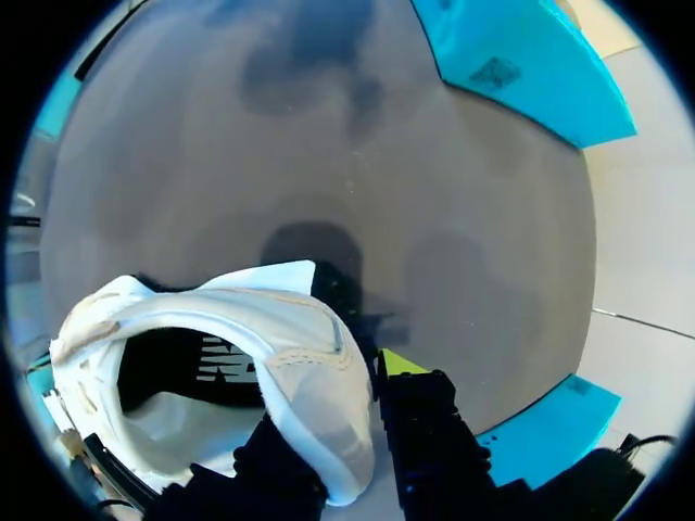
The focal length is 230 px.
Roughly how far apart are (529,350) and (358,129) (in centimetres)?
29.6

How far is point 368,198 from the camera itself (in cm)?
15.6

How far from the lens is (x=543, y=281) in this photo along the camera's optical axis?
205 mm

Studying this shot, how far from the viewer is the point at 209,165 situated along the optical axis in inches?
5.07

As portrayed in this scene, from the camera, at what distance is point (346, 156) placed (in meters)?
0.150

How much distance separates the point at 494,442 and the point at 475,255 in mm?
245

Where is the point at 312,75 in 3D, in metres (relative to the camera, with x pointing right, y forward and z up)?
(-0.042, 0.136, 0.158)

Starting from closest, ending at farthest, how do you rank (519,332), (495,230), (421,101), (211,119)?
(211,119)
(421,101)
(495,230)
(519,332)

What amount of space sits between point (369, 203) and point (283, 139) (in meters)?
0.079

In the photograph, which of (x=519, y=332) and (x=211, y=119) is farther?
(x=519, y=332)

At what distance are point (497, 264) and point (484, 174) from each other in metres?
0.084

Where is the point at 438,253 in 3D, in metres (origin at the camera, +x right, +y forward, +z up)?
(0.058, 0.171, 0.010)

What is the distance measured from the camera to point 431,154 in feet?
0.534

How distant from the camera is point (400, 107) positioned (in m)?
0.154

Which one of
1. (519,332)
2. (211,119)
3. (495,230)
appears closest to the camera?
(211,119)

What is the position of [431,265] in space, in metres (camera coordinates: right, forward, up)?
(0.053, 0.171, 0.001)

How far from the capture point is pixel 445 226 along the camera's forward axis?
170 mm

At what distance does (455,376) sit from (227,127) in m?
0.291

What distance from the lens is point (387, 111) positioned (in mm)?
152

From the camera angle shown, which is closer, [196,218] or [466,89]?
[196,218]

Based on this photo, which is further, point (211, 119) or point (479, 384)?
point (479, 384)

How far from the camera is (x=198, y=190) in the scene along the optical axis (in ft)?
0.423

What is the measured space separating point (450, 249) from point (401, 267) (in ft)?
0.146
